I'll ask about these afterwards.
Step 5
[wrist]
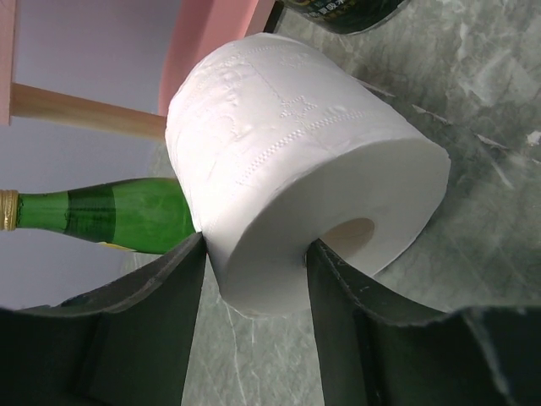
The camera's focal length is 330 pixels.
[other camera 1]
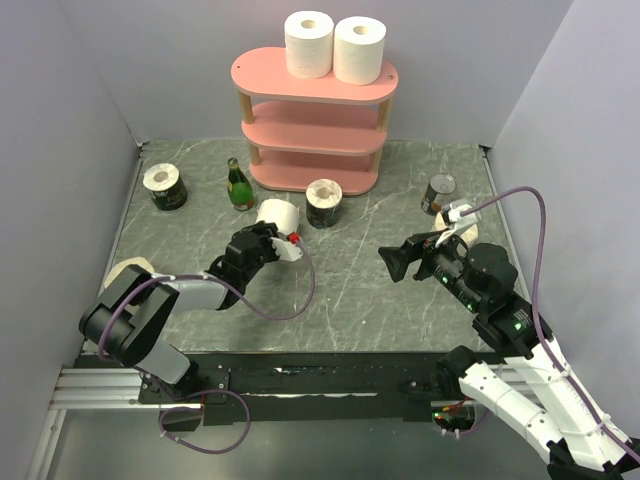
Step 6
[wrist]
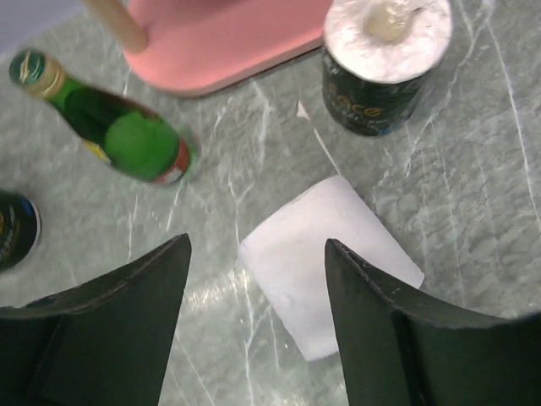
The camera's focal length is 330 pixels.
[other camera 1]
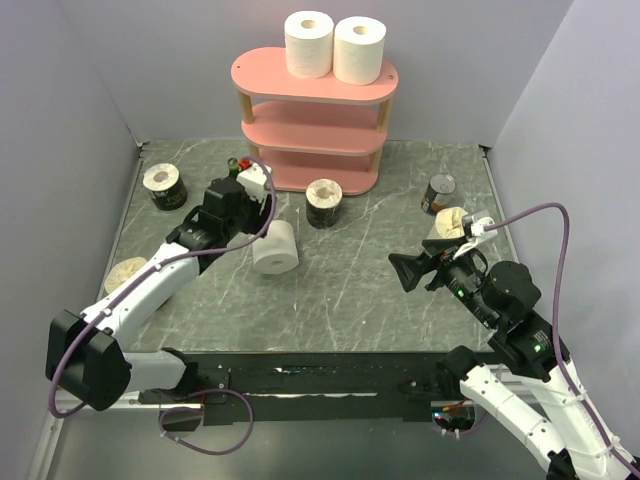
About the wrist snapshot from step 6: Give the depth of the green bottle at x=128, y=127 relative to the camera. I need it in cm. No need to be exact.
The depth of the green bottle at x=128, y=127 is 27 cm.
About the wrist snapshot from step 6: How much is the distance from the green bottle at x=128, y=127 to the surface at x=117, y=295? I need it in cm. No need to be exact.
The estimated distance from the surface at x=117, y=295 to the green bottle at x=128, y=127 is 23 cm.
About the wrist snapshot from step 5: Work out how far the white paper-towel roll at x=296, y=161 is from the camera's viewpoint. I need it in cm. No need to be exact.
Seen from the camera, the white paper-towel roll at x=296, y=161 lies at a depth of 11 cm.
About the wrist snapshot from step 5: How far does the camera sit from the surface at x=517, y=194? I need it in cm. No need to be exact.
The distance from the camera to the surface at x=517, y=194 is 14 cm.
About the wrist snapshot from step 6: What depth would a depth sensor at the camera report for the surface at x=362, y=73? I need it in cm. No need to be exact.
Relative to the camera, the surface at x=362, y=73 sits at a depth of 25 cm.
